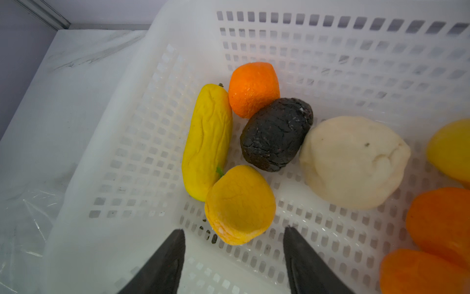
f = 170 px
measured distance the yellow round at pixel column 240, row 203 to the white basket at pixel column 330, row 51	0.14 m
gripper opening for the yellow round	0.06 m
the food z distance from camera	0.11 m
